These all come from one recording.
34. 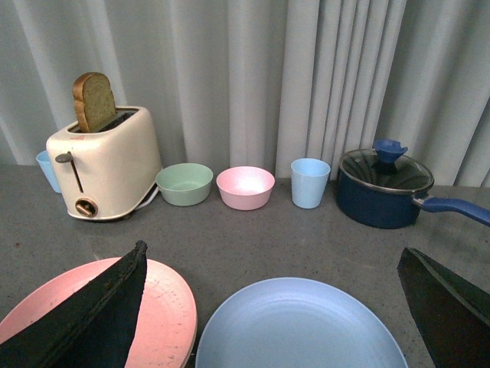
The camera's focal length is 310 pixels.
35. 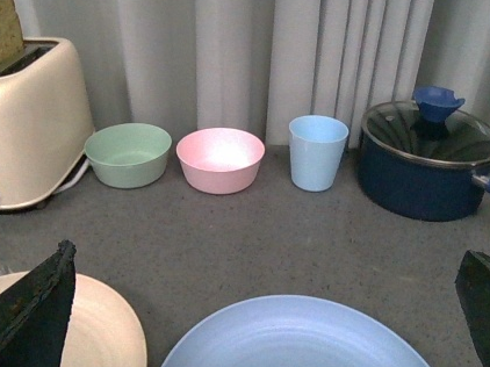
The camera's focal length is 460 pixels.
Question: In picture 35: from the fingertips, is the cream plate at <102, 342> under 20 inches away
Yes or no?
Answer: yes

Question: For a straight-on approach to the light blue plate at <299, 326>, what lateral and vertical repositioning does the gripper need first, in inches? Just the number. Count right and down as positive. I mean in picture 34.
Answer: (2.3, 10.8)

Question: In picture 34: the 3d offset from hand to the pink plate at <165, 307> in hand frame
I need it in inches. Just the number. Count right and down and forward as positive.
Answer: (-4.5, 10.5, 7.5)

